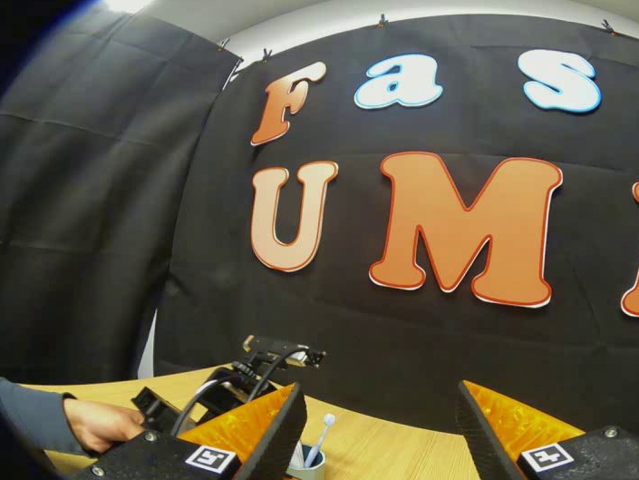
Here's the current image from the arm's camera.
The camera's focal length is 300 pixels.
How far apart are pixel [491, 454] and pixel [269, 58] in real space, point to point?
1343mm.

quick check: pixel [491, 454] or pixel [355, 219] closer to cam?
Pixel [491, 454].

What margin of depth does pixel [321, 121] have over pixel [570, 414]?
431mm.

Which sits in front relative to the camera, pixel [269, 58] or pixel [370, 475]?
Pixel [370, 475].

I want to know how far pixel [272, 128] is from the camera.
843mm.

